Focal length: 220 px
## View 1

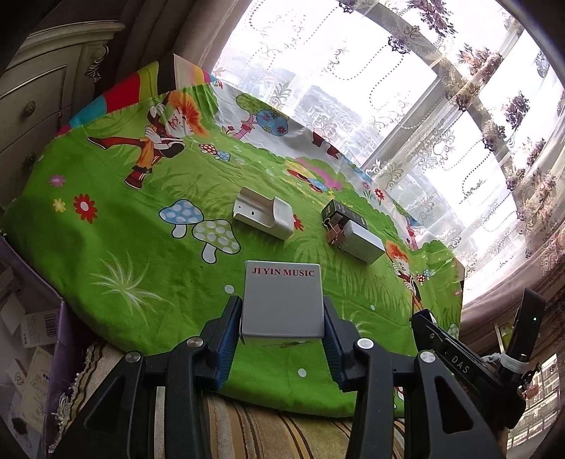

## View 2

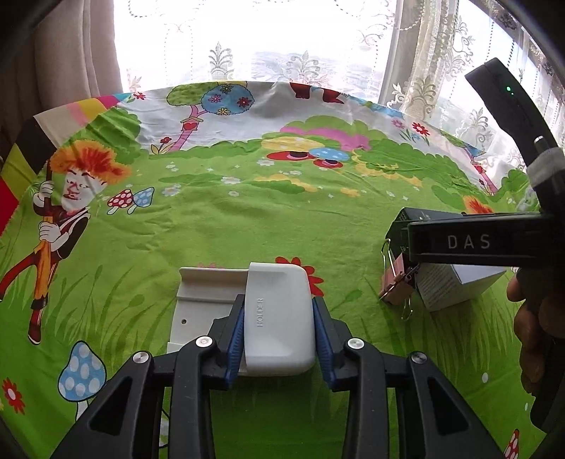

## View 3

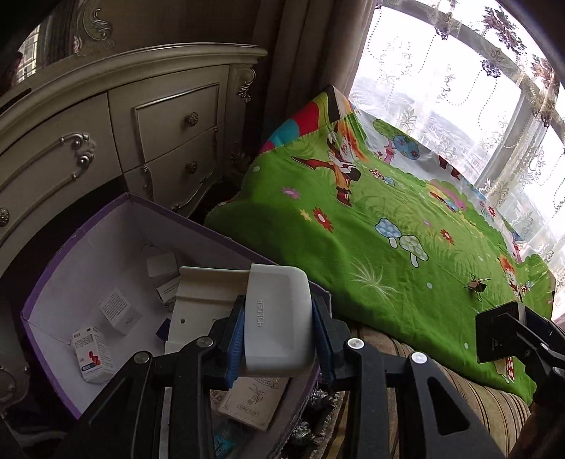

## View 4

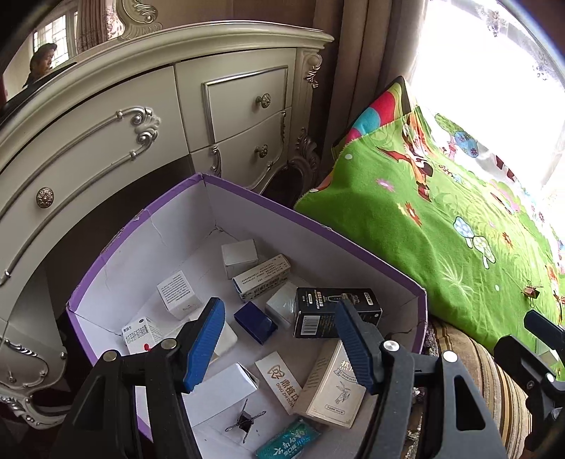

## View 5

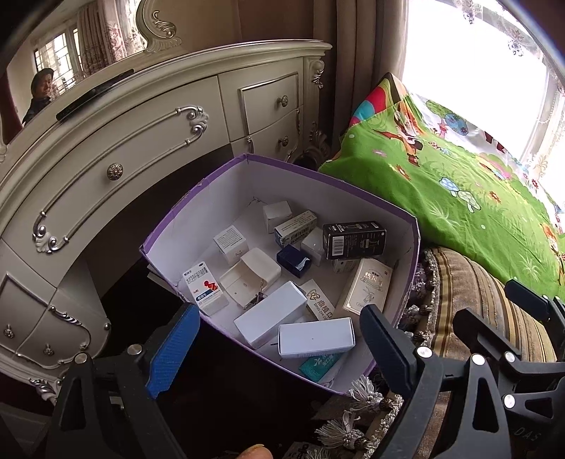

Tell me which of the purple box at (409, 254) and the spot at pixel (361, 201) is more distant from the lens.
The spot at pixel (361, 201).
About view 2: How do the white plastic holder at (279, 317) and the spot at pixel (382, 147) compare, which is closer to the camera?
The white plastic holder at (279, 317).
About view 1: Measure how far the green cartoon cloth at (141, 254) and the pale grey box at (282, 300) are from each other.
15.4 cm.
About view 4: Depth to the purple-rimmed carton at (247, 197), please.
24.1 cm.
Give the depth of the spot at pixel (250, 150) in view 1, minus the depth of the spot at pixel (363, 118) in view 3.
-12.2 cm.
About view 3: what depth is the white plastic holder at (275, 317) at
9.9 cm.
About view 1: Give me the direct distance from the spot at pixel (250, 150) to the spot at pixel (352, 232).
27.4 cm.
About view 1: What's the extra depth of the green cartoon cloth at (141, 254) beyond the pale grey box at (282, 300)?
7.7 cm.
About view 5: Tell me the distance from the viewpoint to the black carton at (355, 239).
27.2 cm.
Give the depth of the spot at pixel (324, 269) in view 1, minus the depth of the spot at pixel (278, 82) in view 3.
-11.0 cm.
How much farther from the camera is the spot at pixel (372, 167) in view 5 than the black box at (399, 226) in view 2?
14.4 cm.
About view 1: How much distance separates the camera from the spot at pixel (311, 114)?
56.5 cm.
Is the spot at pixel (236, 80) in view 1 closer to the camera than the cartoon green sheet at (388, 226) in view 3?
No.
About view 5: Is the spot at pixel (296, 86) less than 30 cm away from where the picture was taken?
No.
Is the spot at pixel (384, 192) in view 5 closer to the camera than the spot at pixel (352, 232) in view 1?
Yes.
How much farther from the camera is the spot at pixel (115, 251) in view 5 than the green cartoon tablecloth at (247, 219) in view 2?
49.6 cm.
